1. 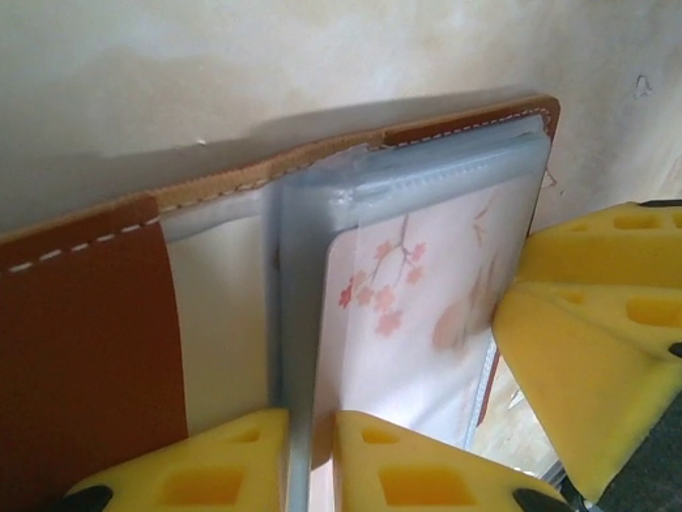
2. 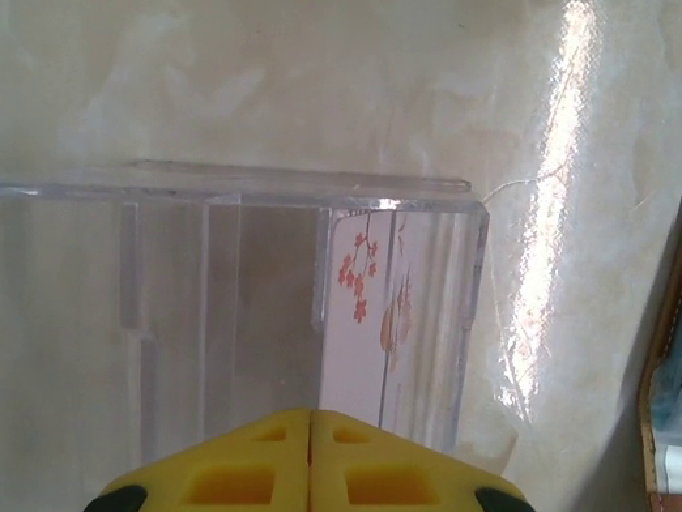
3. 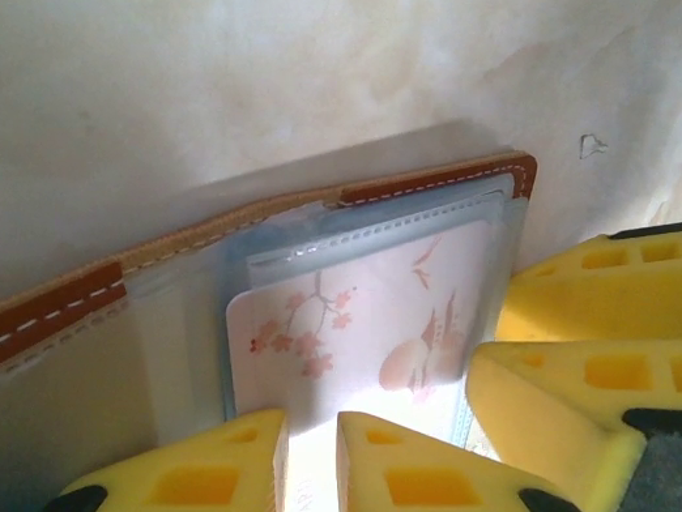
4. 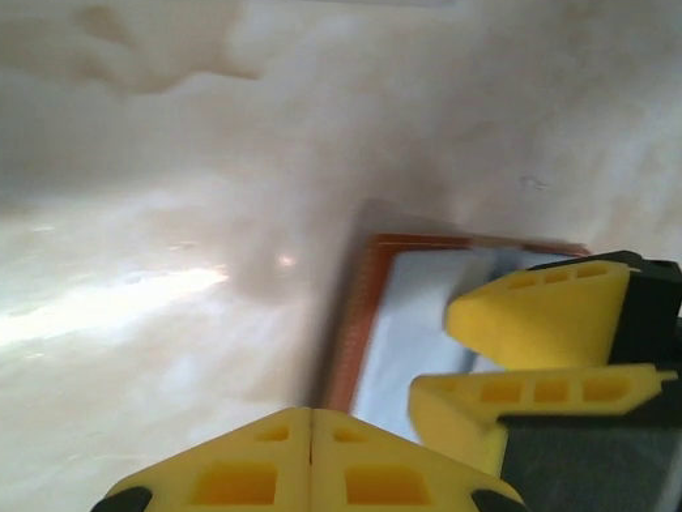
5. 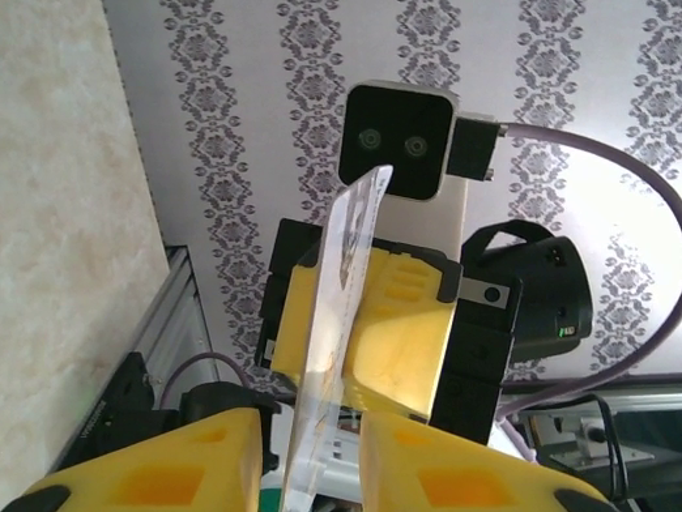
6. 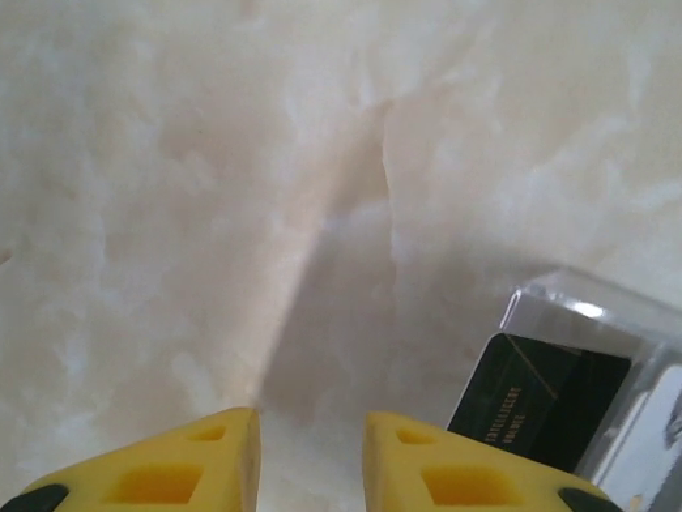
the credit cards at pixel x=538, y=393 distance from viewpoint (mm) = 125
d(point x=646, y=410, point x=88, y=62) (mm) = 211
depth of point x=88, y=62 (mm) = 191
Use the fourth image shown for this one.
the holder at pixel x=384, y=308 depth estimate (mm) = 187
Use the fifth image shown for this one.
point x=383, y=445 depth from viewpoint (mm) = 77
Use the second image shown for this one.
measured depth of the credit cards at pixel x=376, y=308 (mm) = 149
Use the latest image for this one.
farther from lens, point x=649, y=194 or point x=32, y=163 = point x=32, y=163
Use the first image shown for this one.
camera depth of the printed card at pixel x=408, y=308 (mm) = 93
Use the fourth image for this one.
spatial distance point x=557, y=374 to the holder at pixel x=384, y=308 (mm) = 68
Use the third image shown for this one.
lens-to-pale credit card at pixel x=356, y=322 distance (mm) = 95
